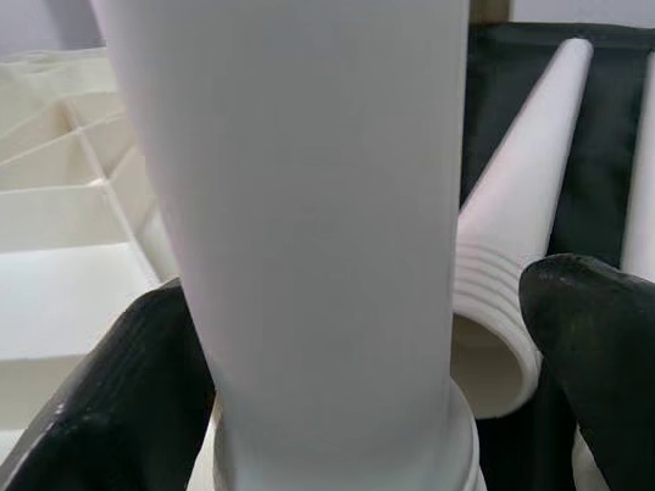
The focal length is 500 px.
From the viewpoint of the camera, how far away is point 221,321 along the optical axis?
0.199 feet

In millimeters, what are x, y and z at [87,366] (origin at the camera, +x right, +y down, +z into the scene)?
(-31, 16, 63)

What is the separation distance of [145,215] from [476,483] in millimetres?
236

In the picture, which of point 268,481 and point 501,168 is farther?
point 501,168

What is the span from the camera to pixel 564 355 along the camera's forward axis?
7.9 centimetres

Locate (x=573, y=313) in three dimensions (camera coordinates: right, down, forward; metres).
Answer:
(0.040, 0.011, 0.078)

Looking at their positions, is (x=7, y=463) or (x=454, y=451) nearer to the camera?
(x=7, y=463)

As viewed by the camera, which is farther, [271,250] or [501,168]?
[501,168]

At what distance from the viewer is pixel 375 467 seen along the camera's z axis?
66mm

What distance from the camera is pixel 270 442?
0.068 m

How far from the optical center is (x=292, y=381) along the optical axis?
6.1 centimetres

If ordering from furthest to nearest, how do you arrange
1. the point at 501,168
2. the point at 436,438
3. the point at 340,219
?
the point at 501,168, the point at 436,438, the point at 340,219

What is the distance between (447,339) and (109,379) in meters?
0.045

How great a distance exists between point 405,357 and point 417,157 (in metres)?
0.025

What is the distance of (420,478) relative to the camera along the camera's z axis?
7.0 cm

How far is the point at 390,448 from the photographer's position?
0.066m

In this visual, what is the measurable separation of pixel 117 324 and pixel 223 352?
17 mm

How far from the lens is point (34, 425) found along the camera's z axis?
0.191ft

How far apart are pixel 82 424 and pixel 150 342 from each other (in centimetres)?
1.3

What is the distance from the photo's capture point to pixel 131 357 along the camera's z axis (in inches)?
2.51

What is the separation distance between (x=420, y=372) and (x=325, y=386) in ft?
0.043

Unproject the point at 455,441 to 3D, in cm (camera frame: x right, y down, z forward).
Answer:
(2.1, 3.2, 7.8)

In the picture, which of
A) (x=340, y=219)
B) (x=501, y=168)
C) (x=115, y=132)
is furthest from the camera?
(x=115, y=132)
